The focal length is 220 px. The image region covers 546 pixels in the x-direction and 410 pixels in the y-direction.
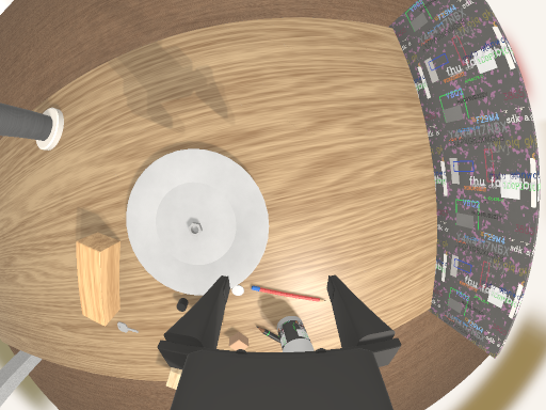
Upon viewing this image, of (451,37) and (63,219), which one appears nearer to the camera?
(451,37)

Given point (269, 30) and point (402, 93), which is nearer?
point (269, 30)

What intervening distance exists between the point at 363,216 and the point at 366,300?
0.597 feet

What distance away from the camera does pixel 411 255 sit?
0.393m

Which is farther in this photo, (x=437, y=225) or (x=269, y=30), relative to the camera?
(x=437, y=225)

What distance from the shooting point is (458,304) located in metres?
0.329

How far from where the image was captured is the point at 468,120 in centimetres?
25.1

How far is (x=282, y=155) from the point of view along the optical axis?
336 millimetres

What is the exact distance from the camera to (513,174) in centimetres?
18.4

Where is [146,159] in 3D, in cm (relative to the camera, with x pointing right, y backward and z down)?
(-20.7, -30.8, -7.4)

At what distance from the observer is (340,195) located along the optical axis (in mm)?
355

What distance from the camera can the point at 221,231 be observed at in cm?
33.3

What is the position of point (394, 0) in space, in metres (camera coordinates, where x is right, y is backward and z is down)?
(1.147, -1.149, -1.935)

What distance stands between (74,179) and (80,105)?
0.489 ft

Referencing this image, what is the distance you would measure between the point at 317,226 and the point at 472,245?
1.083ft

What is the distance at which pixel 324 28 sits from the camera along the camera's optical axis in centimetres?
31.7

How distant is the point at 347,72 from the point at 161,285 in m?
0.516

